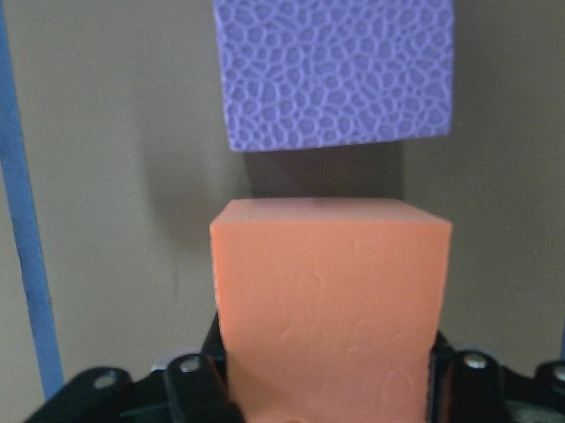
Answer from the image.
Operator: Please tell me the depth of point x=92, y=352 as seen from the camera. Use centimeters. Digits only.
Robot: 19.6
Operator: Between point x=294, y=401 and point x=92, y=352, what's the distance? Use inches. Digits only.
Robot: 4.4
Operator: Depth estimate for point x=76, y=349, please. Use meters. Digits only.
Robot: 0.195
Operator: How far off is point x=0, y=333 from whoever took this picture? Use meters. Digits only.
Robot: 0.191
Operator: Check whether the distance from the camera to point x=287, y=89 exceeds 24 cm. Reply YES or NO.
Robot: NO
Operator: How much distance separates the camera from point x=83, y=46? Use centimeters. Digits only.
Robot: 16.3
